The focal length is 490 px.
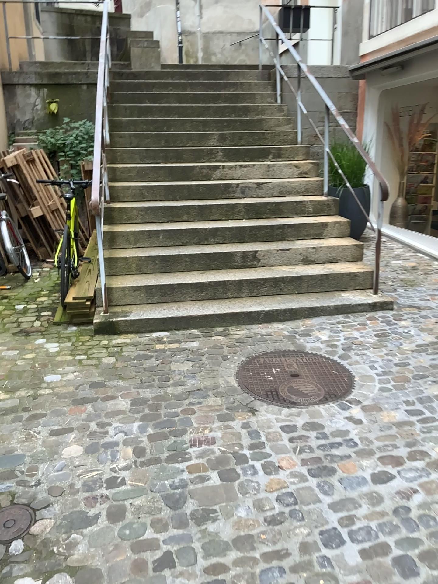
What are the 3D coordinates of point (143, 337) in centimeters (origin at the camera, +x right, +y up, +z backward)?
(-54, -38, -354)

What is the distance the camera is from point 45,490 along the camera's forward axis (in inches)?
81.8

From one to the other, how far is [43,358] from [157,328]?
33.2 inches

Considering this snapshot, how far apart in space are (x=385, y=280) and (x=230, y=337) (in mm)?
1837

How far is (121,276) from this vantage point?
162 inches

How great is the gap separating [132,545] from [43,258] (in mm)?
3461

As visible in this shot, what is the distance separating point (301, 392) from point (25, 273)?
3058 mm

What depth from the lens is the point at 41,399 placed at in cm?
276

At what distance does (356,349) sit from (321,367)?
14.7 inches

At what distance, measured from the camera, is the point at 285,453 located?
2287mm

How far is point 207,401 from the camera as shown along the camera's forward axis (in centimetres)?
276

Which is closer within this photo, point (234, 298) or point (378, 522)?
point (378, 522)

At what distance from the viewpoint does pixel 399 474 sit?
2125 millimetres

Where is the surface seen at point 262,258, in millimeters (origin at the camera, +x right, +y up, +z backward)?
(401, 252, -4398)

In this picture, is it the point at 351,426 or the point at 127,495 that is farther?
the point at 351,426

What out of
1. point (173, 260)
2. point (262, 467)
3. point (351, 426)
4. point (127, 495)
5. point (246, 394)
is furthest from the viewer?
point (173, 260)

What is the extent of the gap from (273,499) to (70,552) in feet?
2.67

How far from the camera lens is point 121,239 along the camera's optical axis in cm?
442

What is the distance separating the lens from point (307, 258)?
444 cm

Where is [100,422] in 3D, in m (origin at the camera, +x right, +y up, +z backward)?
(-0.62, -0.71, -2.54)

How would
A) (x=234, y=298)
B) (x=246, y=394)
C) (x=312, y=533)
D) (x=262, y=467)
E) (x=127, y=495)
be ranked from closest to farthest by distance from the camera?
(x=312, y=533) < (x=127, y=495) < (x=262, y=467) < (x=246, y=394) < (x=234, y=298)

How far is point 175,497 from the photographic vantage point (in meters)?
2.04
